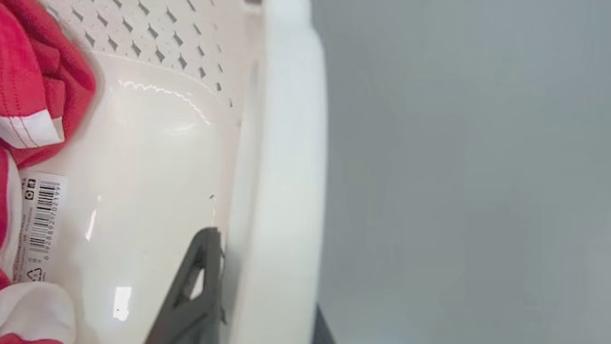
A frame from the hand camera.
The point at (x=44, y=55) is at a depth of 18 cm.
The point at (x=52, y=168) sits 21 cm from the camera.
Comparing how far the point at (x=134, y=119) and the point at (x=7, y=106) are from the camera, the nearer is the point at (x=7, y=106).
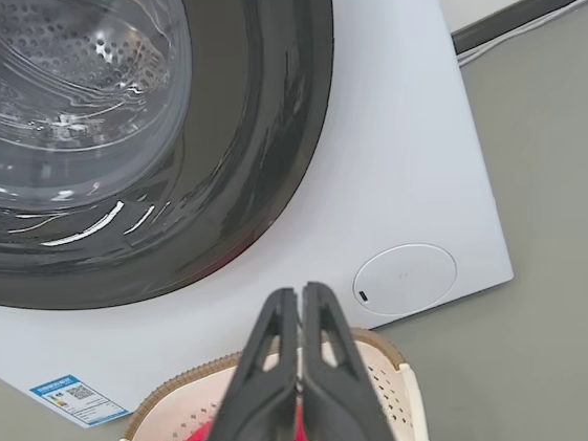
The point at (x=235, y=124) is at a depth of 40 cm.
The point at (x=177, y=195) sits 44 cm from the camera.
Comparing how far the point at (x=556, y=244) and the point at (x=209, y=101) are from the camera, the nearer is the point at (x=209, y=101).
